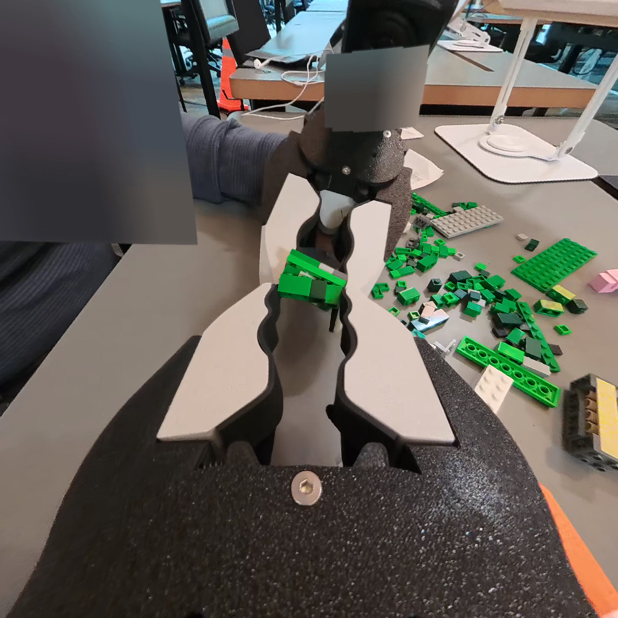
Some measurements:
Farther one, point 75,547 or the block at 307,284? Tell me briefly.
The block at 307,284 sits farther back.
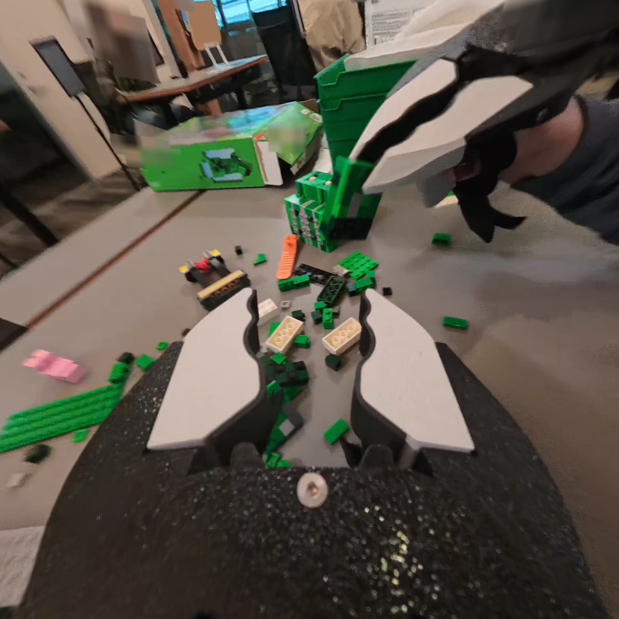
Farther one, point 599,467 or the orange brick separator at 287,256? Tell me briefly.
The orange brick separator at 287,256 sits farther back.
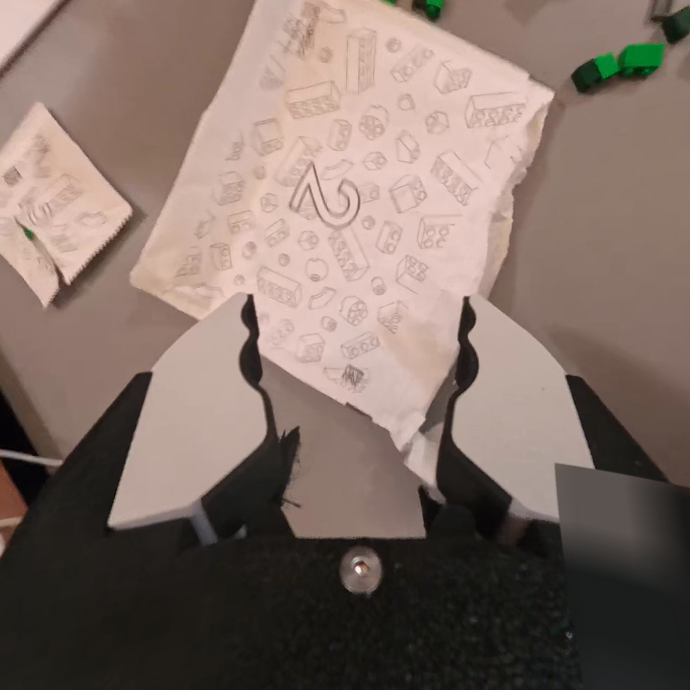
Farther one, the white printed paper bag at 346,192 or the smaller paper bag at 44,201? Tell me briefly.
The smaller paper bag sits farther back.
